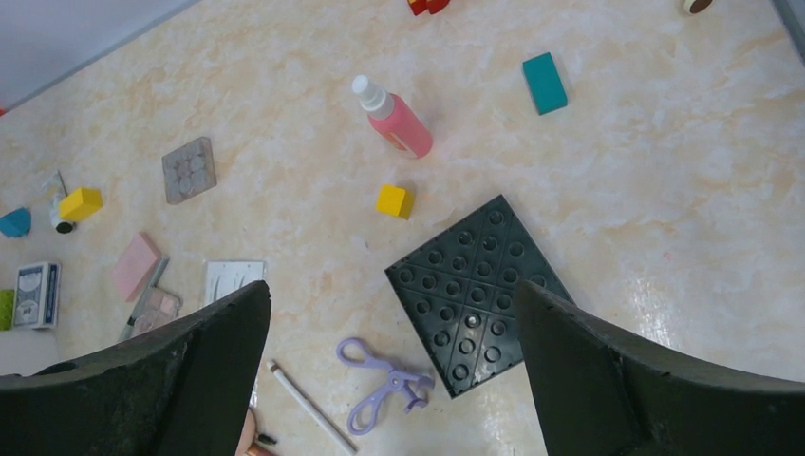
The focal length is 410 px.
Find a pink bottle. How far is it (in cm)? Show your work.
Position in the image: (395, 123)
Edges: (376, 130), (403, 103)
Apparent span = √((403 − 376)² + (130 − 103)²) = 38 px
Real span ≈ 3.1 cm
Depth = focal length × real span ÷ apparent span = 410 × 3.1 ÷ 38 = 33.4 cm
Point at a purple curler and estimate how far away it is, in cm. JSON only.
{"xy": [401, 379], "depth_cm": 35.9}
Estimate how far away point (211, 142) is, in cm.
51.0
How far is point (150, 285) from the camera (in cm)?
50.3
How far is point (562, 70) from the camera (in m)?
0.367
